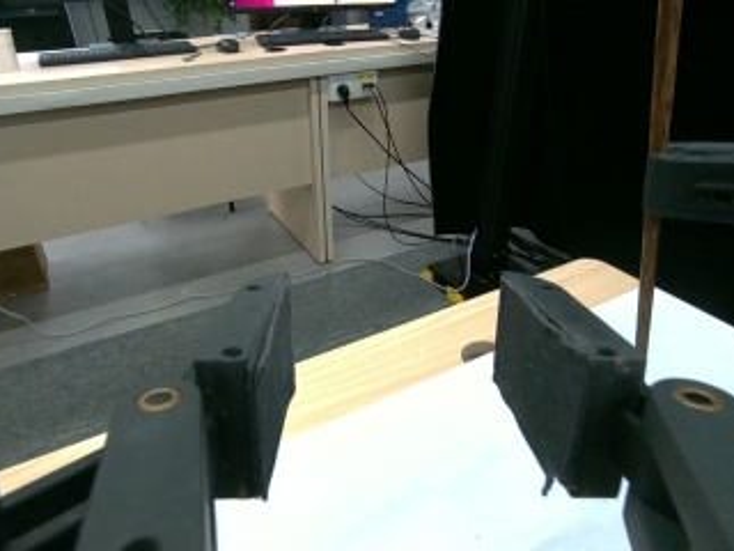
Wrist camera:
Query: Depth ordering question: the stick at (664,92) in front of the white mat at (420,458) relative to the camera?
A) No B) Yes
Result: B
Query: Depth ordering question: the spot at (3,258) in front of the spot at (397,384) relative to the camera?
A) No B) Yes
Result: A
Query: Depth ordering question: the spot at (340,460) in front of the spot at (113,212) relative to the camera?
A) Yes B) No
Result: A
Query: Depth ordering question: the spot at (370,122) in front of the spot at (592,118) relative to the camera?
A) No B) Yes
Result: A
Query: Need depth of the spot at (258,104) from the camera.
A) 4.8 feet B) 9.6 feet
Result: A
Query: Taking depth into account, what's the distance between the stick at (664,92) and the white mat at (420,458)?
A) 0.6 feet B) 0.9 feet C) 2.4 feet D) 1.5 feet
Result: B
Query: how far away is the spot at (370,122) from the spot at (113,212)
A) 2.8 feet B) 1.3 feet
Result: A
